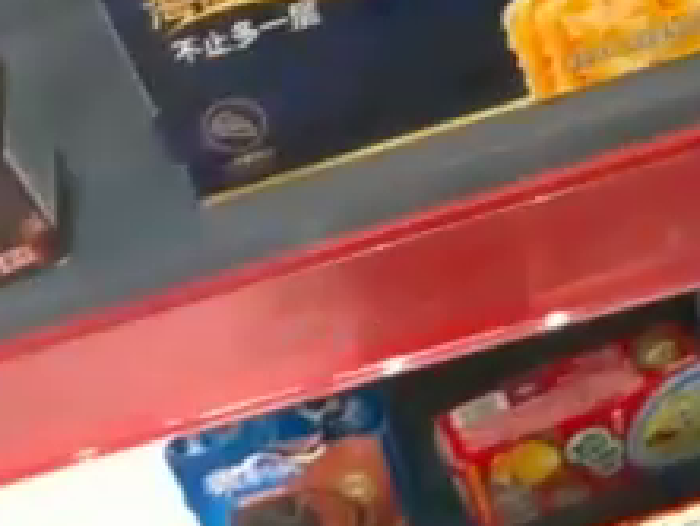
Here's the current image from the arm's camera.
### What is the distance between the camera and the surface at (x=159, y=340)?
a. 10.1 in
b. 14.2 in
a. 10.1 in

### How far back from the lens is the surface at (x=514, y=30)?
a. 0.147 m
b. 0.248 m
b. 0.248 m

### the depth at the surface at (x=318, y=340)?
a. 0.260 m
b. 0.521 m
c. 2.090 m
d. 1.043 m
a. 0.260 m

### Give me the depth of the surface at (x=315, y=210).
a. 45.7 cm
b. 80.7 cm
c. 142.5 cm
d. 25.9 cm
d. 25.9 cm

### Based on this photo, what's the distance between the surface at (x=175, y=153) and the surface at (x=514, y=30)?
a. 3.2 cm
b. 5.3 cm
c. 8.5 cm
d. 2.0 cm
c. 8.5 cm

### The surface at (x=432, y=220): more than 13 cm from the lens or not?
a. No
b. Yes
b. Yes

